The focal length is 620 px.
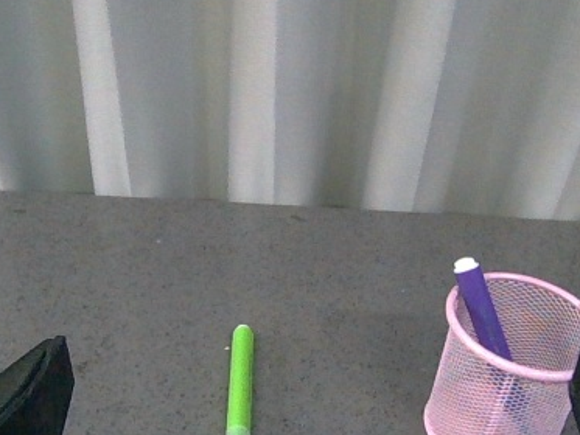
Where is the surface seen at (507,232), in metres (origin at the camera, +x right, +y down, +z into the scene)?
(0.223, 0.016, 0.648)

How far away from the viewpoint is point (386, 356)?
47.2 cm

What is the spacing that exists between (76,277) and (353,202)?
315mm

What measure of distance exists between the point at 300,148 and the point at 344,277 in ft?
0.489

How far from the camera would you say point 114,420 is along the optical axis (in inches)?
15.71

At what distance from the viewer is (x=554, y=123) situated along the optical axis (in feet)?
2.067

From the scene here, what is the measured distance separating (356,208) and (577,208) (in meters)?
0.235

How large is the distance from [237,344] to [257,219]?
202 mm

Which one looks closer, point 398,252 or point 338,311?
point 338,311

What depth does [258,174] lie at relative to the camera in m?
0.644

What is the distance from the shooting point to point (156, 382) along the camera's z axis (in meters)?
0.430

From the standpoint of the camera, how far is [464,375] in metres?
0.359

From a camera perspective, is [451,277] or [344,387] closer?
[344,387]

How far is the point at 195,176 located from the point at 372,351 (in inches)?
12.51

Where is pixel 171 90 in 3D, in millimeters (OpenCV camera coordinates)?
(-120, -128, 625)

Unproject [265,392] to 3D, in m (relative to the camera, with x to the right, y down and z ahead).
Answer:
(-0.018, 0.123, 0.431)

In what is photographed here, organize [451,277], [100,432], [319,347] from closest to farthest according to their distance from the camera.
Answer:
1. [100,432]
2. [319,347]
3. [451,277]

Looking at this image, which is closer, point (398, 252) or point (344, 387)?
point (344, 387)

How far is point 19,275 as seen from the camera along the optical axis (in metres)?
0.528

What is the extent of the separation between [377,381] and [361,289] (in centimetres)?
11.0

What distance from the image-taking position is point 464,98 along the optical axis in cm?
62.1

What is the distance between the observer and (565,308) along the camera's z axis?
1.253 ft

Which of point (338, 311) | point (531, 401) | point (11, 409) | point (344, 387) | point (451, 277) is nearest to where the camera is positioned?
point (11, 409)
